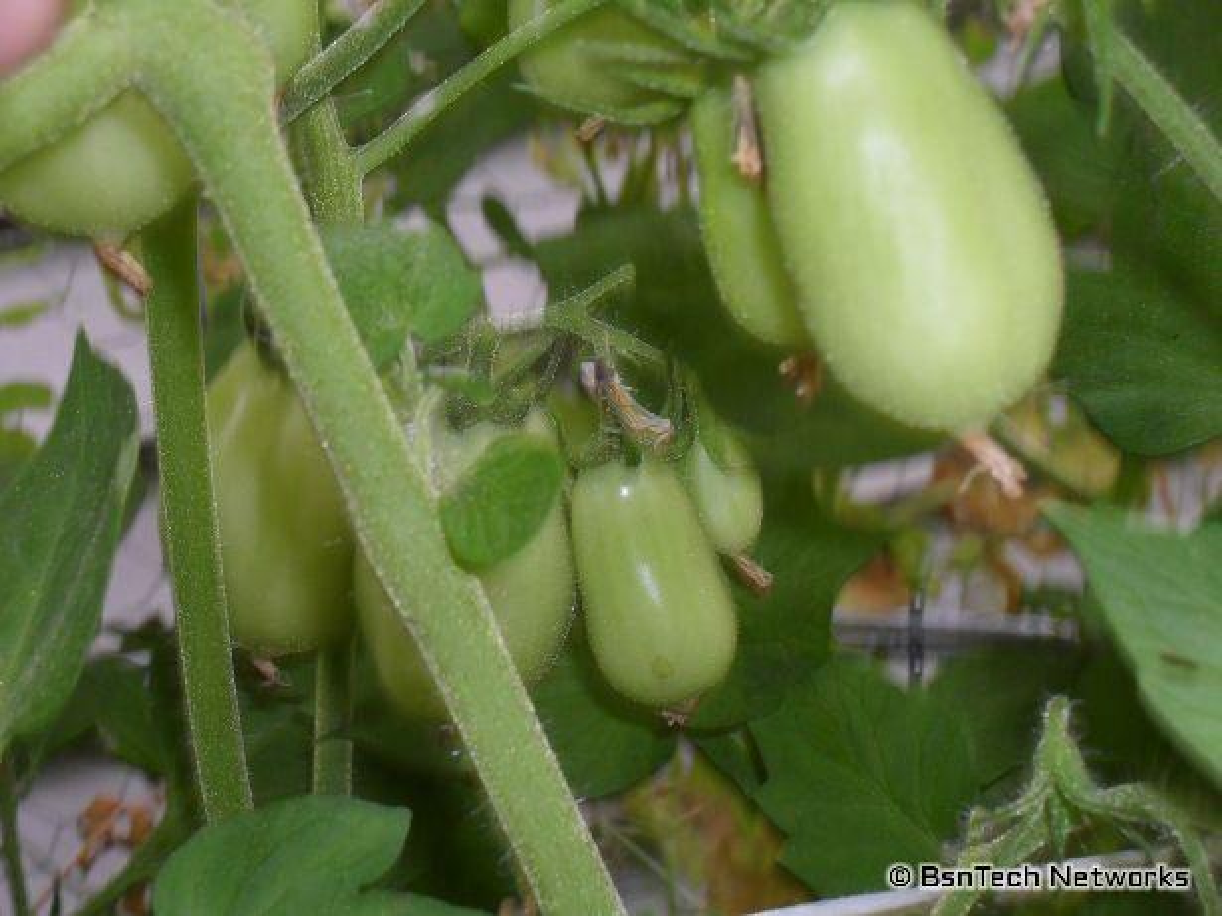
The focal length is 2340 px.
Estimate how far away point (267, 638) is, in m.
0.484
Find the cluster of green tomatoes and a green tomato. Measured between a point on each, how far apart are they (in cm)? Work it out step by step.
Cluster of green tomatoes: at (527, 591), depth ~ 44.3 cm
Green tomato: at (277, 515), depth ~ 47.2 cm
Offset across the image ~ 5.3 cm
Depth offset = 47.2 - 44.3 = 2.9 cm
Total distance = sqrt(offset across the image**2 + depth offset**2) = sqrt(5.3**2 + 2.9**2) = 6.0 cm
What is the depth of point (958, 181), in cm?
34.8
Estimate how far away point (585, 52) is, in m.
0.395
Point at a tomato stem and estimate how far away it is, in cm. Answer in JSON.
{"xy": [191, 515], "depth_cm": 44.4}
